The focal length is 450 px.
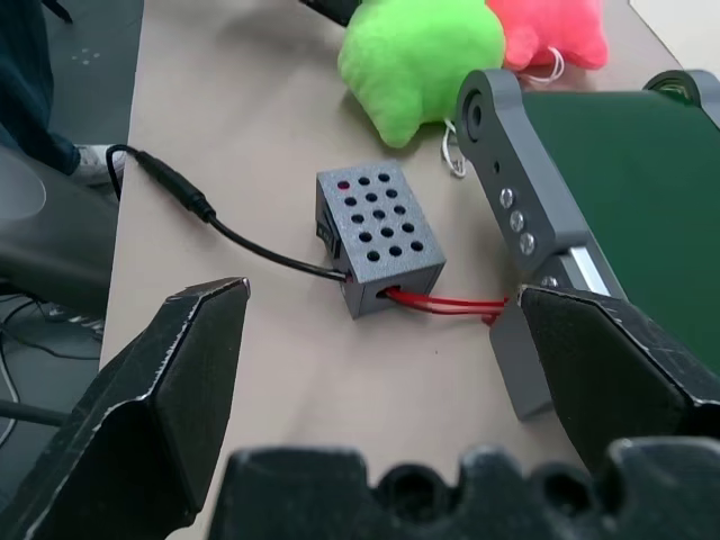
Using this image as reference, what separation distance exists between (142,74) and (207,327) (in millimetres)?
257

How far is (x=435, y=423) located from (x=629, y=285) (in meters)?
0.09

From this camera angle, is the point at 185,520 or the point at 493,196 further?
the point at 493,196

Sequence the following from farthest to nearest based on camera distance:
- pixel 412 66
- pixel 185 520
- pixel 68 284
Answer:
pixel 68 284 > pixel 412 66 > pixel 185 520

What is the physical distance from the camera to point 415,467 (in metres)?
0.06

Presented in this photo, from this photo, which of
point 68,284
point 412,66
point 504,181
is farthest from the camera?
point 68,284

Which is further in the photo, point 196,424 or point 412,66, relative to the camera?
point 412,66

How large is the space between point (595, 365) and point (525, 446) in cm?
11.9

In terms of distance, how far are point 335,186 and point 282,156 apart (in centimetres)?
6.0

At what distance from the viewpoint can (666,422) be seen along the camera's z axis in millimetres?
62

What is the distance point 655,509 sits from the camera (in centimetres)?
4.8

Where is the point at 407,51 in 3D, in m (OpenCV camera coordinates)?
(0.028, -0.117, 0.238)

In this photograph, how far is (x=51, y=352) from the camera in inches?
35.75

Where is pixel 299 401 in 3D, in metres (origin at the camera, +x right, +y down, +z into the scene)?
(-0.022, 0.052, 0.177)

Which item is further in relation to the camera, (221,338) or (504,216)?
(504,216)

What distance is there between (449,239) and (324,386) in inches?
3.97

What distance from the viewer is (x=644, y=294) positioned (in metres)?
0.14

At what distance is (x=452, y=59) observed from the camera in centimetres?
24.0

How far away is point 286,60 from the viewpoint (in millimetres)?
295

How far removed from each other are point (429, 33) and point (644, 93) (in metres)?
0.11

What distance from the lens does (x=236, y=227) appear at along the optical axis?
21.8 centimetres

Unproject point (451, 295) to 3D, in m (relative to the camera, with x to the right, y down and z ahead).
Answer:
(0.047, 0.012, 0.214)

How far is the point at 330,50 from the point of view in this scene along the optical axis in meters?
0.31
